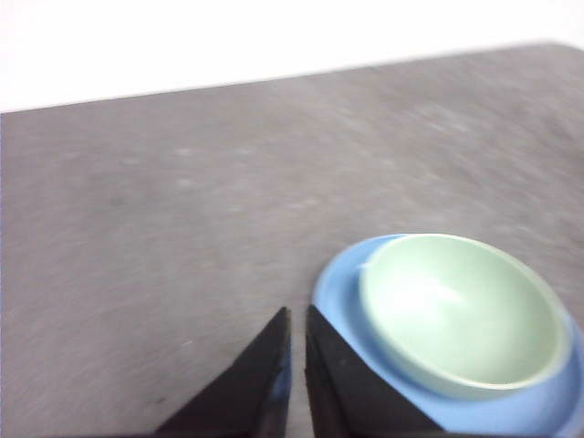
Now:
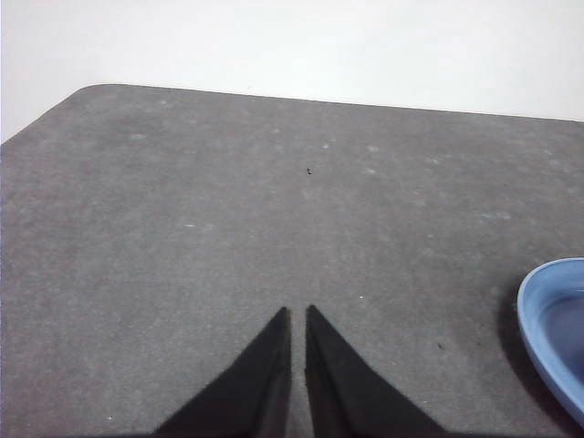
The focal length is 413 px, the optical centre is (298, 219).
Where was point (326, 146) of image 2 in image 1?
[135, 160]
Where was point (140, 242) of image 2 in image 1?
out of view
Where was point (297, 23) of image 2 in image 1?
[61, 21]
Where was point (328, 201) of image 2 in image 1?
[143, 236]
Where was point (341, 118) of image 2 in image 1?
[147, 117]
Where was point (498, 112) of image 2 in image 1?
[302, 73]
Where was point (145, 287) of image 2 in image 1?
out of view
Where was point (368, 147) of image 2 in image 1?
[179, 150]
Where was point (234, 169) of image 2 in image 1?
[30, 224]
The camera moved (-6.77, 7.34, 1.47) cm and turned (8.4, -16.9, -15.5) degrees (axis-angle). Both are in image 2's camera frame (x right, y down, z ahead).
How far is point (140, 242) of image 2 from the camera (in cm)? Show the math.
In image 1: out of view, so can't triangulate
Depth ≈ 34.2 cm
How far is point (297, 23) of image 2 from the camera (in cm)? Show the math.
In image 1: (61, 21)
Lens distortion: small
Corrected for the turn = (61, 21) rotated by (-8.4, 16.9, 15.5) degrees = (254, 73)
Shift in y = 73 - 23 = 50 px
Pixels from centre = 73 - 219 = -146 px
Depth = (focal length * move down - pixels from centre * move ahead) / shift = (413 * 7.34 - (-146) * 1.47) / 50 = (3031.42 - (-214.62)) / 50 = 3246.04 / 50 = 64.9 cm
